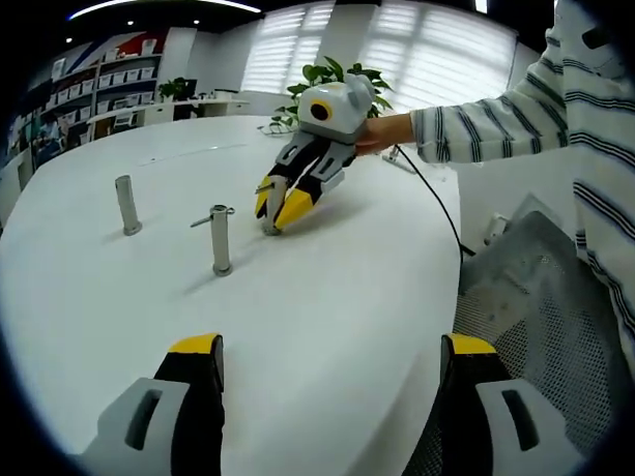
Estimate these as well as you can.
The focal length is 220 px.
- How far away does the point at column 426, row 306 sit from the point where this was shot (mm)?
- Depth: 205 mm.
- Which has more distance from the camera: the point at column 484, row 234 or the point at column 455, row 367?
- The point at column 484, row 234 is the more distant one.
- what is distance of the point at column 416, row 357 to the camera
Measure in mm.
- The point at column 416, row 357 sits about 153 mm away.
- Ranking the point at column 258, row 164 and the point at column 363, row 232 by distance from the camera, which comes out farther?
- The point at column 258, row 164.
